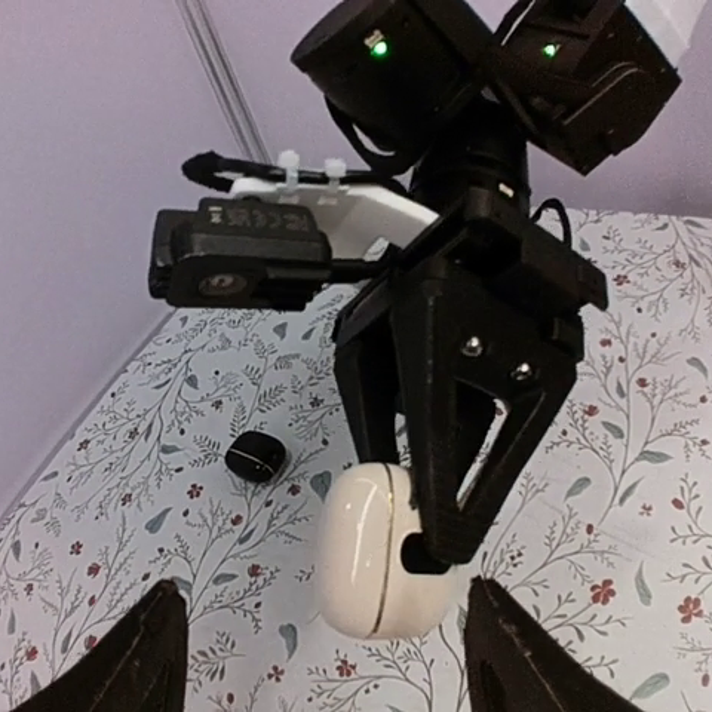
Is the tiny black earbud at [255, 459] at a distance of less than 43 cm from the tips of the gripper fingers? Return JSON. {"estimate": true}
